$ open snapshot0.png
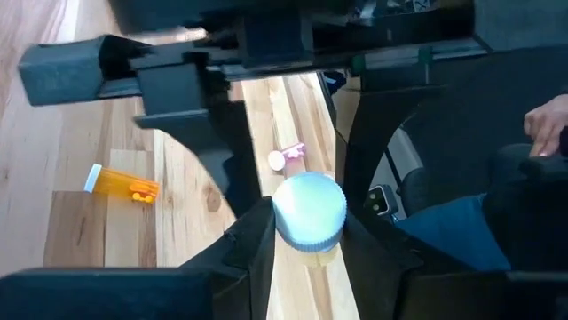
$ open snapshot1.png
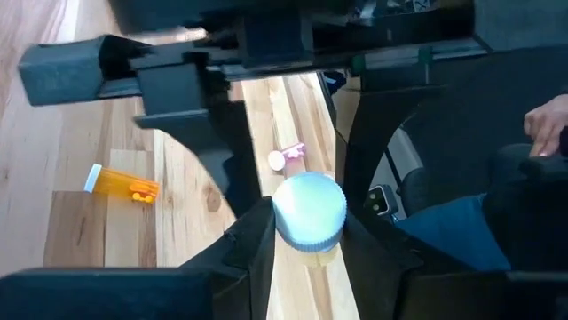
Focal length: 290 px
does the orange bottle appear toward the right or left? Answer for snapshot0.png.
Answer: left
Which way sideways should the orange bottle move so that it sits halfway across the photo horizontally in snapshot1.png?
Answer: right
